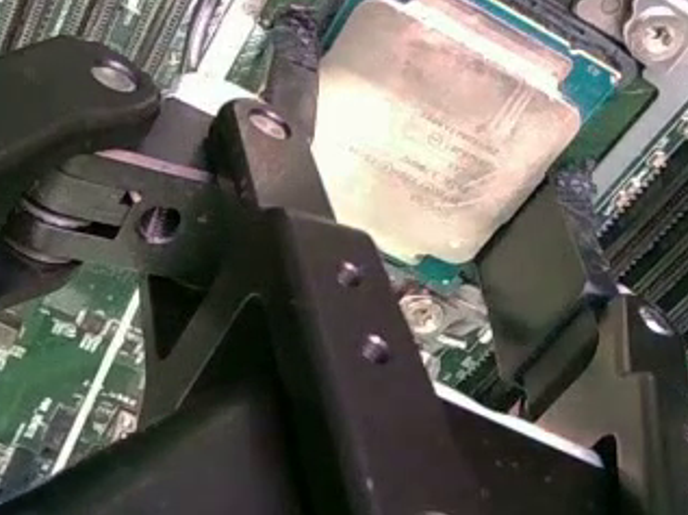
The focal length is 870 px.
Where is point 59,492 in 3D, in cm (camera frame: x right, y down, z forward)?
(-2.0, 1.6, 6.1)

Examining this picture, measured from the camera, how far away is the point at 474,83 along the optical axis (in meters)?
0.137

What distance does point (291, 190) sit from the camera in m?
0.099

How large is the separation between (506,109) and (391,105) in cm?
1.9

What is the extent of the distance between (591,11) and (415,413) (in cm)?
8.8

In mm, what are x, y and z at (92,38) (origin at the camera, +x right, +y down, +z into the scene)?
(-42, -37, 144)

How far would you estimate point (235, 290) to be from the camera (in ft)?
0.303

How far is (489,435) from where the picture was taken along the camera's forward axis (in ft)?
0.286

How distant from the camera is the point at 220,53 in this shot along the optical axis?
145 mm

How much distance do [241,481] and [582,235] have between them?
8.5 cm

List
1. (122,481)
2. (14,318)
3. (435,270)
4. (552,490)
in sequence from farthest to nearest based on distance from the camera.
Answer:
(14,318) → (435,270) → (552,490) → (122,481)

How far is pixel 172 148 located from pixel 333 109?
0.041 meters

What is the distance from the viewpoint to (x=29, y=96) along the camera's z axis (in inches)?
3.61

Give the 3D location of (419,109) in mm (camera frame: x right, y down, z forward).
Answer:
(12, -24, 140)

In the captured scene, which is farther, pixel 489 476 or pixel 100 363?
pixel 100 363

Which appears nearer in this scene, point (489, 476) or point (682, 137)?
point (489, 476)

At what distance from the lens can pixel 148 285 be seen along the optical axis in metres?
0.110

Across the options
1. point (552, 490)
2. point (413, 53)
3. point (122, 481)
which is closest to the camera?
point (122, 481)

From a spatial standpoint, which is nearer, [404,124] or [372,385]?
[372,385]

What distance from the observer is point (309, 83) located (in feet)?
0.420

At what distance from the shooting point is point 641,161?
0.155m
